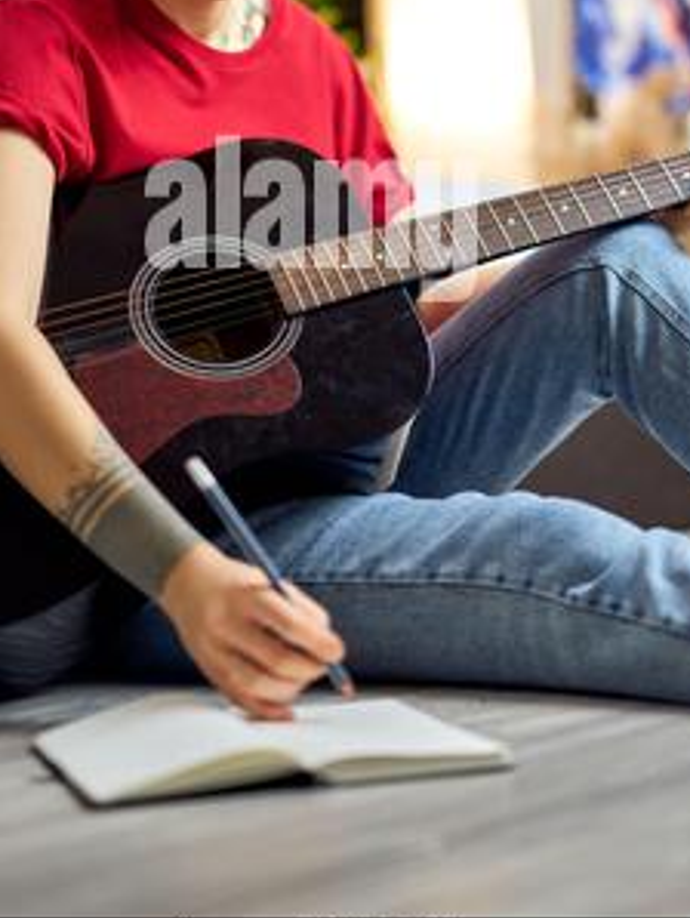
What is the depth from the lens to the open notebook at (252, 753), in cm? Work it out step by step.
Opposite edges: (51, 771), (477, 732)
Real size parallel to the image plane ~ 25.4 cm
Apparent size = sqrt((477 - 51)**2 + (771 - 732)**2) = 428 px
Focal length ~ 1830 px
Distance = focal length * real size / apparent size = 1830 * 25.4 / 428 = 108.6 cm
